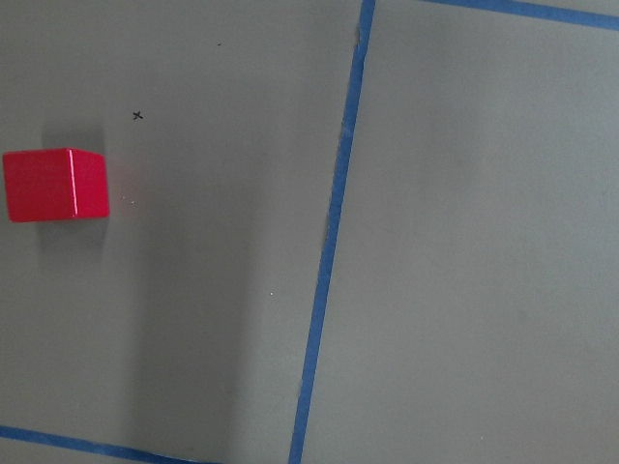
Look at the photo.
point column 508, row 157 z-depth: 0.349 meters
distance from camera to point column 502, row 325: 0.359 meters
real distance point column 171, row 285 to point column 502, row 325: 0.268 meters
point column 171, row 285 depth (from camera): 0.362 meters
